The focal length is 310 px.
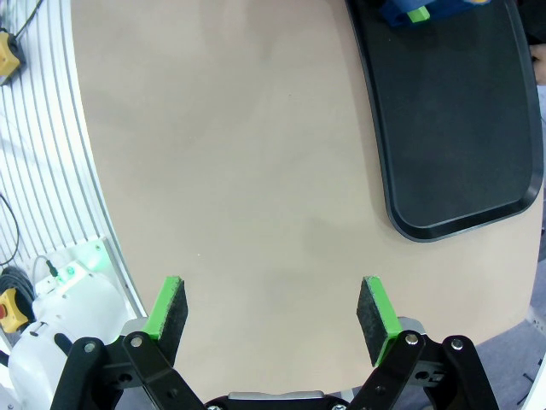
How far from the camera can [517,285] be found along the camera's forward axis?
38.4 centimetres

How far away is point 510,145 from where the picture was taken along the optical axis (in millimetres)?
317

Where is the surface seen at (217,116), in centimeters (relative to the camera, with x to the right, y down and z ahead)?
(-5.9, -10.0, 30.8)

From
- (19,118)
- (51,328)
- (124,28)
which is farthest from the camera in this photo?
(19,118)

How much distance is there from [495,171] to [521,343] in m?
2.104

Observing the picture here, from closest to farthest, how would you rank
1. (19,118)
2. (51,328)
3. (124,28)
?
(124,28) → (51,328) → (19,118)

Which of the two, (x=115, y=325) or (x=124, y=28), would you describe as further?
(x=115, y=325)

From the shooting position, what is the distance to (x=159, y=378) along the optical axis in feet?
0.240

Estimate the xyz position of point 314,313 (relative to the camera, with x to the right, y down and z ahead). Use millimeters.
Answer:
(51, 127, 376)

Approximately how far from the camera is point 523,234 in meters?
0.358

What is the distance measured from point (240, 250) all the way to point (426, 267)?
23.8 cm

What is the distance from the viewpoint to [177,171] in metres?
0.323

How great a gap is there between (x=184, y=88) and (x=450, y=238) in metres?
0.366

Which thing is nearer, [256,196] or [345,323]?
[256,196]

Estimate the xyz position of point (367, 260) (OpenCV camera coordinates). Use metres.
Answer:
(0.112, 0.057, 0.358)

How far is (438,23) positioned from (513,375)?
2.543 m

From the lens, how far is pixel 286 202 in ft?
1.100

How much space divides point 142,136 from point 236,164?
0.363ft

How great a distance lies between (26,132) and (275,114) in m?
0.482

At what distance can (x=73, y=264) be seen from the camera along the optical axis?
1.580ft

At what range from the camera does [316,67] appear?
0.296 meters

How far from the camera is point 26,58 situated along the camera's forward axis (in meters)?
0.393
